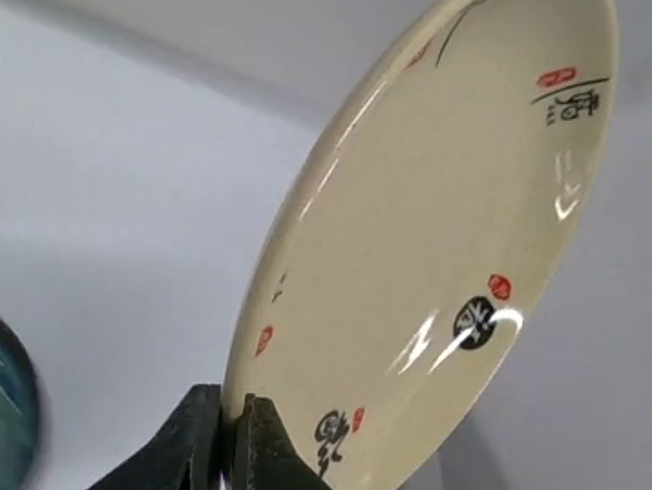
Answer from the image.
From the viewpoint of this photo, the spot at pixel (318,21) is 24.6 in away.
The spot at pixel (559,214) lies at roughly 9.1 in from the camera.
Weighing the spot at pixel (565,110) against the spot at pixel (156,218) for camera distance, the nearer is the spot at pixel (565,110).
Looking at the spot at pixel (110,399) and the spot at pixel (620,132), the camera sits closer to the spot at pixel (110,399).
